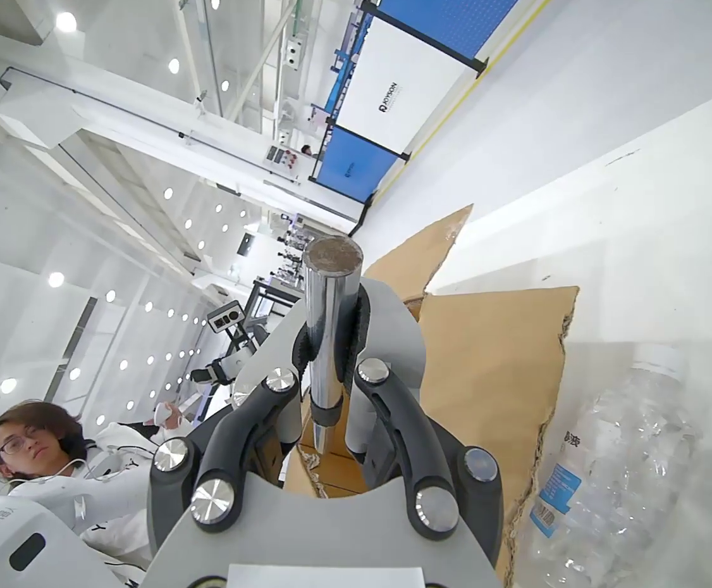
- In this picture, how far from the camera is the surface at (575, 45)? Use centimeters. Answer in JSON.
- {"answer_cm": 147.5}
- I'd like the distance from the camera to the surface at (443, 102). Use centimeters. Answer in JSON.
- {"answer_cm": 318.7}
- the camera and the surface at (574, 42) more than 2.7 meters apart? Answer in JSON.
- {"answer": false}
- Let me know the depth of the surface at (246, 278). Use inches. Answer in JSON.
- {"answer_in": 229.6}
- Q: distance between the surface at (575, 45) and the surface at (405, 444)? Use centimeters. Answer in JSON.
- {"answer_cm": 219.5}
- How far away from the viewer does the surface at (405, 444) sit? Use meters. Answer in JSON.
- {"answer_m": 0.071}
